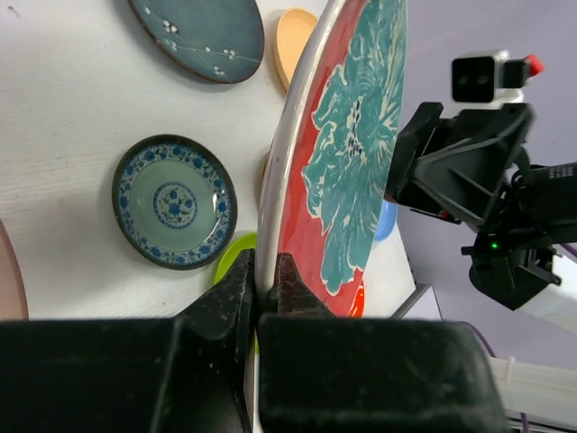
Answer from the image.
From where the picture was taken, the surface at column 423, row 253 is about 81 centimeters away.
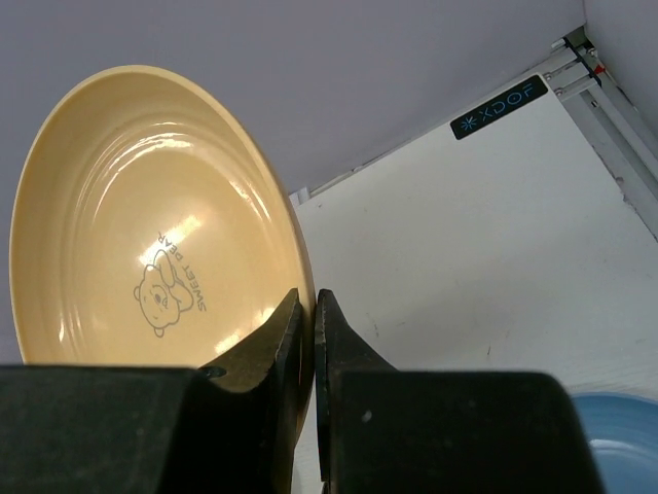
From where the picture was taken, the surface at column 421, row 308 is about 45 centimeters away.
